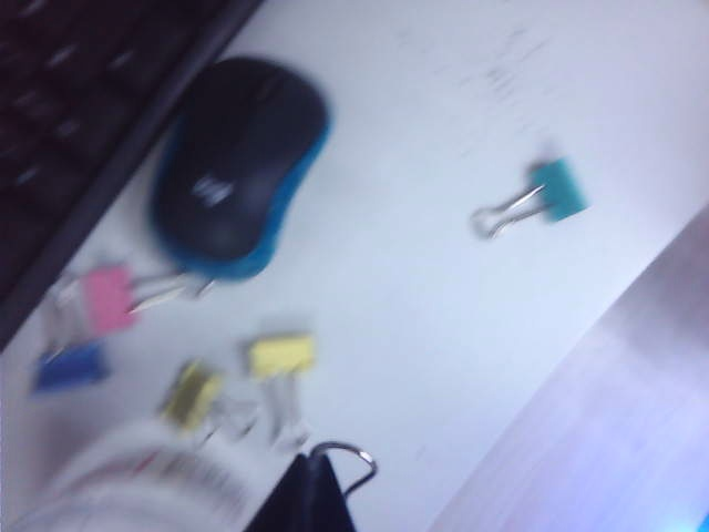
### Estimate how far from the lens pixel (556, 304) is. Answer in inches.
The camera is 9 in from pixel (556, 304).

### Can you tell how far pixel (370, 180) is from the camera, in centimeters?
Approximately 23 cm.

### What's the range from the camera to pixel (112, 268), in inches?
About 8 in from the camera.

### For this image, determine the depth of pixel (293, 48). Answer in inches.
Maybe 9 in.

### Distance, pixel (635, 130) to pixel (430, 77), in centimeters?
The distance is about 10 cm.

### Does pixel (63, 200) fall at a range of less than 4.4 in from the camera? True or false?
False

